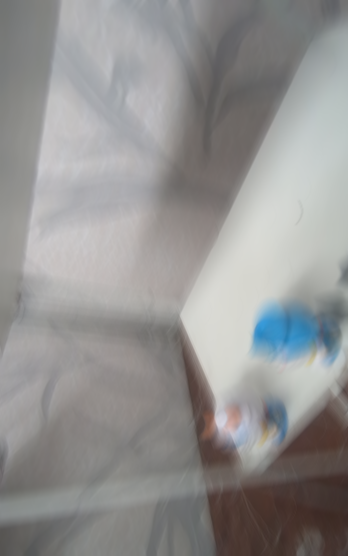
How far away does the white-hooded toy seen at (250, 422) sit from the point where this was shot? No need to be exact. Looks like 150 mm.
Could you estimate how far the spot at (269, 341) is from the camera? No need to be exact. 139 mm or so.
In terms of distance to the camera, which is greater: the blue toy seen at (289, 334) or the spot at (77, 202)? The spot at (77, 202) lies farther out.
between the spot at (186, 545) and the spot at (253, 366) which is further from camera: The spot at (186, 545), it's more distant.
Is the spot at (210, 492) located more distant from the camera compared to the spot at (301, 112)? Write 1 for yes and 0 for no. 1
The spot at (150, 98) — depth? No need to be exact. 428 mm from the camera.
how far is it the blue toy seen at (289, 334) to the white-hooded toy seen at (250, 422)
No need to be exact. Roughly 60 mm in a straight line.
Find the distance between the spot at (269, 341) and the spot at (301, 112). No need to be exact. They're about 191 mm apart.
